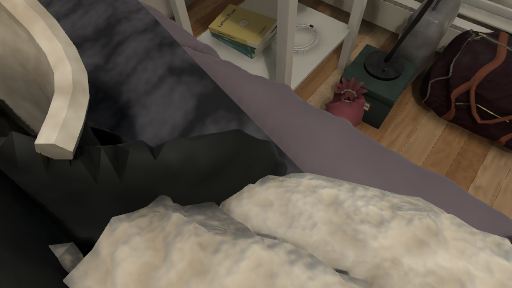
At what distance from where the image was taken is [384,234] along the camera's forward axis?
5.83 inches

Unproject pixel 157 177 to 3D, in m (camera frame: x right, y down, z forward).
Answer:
(-0.048, 0.016, 0.151)

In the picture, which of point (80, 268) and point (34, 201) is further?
point (34, 201)

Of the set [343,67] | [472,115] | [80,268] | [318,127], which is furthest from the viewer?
[343,67]

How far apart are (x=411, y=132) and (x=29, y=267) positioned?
1.29 m

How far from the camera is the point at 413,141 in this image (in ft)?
3.86

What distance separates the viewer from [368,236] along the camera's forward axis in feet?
0.48

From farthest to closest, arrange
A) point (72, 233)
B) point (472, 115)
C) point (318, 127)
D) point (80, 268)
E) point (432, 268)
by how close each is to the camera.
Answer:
point (472, 115)
point (318, 127)
point (72, 233)
point (432, 268)
point (80, 268)

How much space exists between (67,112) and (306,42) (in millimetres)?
1132

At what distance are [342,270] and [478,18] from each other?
1.42 metres

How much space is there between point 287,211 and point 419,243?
64mm

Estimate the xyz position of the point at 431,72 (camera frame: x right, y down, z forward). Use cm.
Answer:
(62.9, -25.6, 111.2)

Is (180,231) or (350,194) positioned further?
(350,194)

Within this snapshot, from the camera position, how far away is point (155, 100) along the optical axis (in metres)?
0.31

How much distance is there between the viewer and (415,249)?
0.14 m

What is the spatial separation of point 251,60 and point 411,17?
56.9 centimetres

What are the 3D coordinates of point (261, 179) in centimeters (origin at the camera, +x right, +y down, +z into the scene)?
(0.3, 2.1, 18.1)

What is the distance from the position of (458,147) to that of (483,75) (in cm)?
27.7

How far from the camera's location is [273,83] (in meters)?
0.36

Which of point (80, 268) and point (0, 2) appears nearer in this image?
point (80, 268)

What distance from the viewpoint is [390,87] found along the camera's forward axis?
108.4 centimetres

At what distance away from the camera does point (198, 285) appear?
112 mm

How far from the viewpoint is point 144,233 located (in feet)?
0.42
